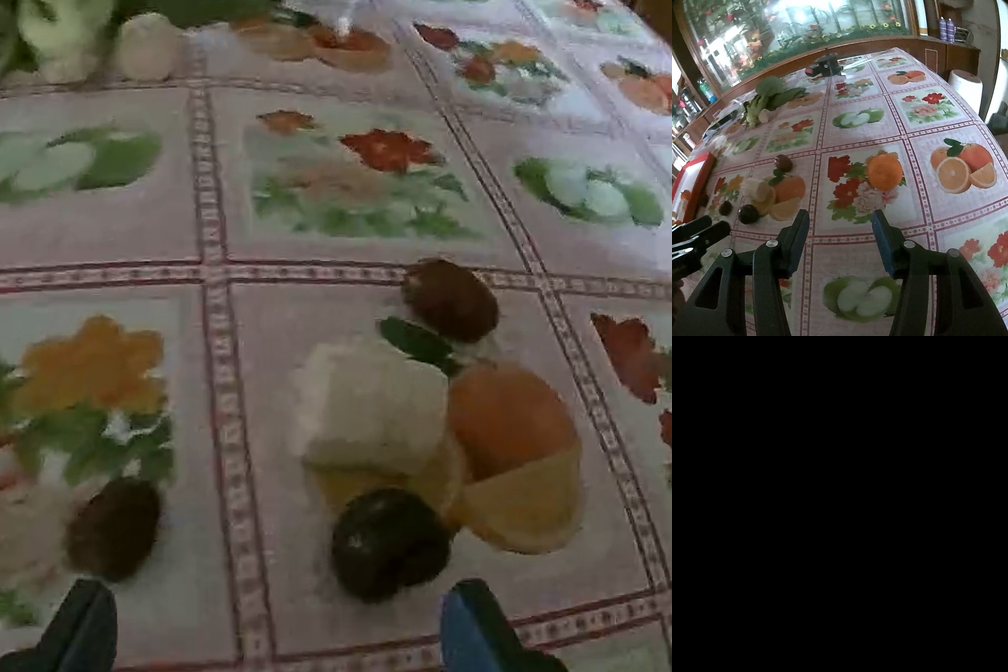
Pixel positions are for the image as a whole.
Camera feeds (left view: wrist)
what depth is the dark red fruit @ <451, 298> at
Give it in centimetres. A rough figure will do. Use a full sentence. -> Looking through the camera, the dark red fruit @ <451, 298> is about 19 centimetres away.
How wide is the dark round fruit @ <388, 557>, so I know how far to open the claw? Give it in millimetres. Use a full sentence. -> Measured across, the dark round fruit @ <388, 557> comes to 28 millimetres.
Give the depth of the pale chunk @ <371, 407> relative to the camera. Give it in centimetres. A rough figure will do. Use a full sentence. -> The pale chunk @ <371, 407> has a depth from the camera of 16 centimetres.
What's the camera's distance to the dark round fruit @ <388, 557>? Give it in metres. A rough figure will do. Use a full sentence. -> The dark round fruit @ <388, 557> sits 0.14 metres from the camera.
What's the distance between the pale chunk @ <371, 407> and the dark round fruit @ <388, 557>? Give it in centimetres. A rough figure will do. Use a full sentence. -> The direct distance between the pale chunk @ <371, 407> and the dark round fruit @ <388, 557> works out to 4 centimetres.
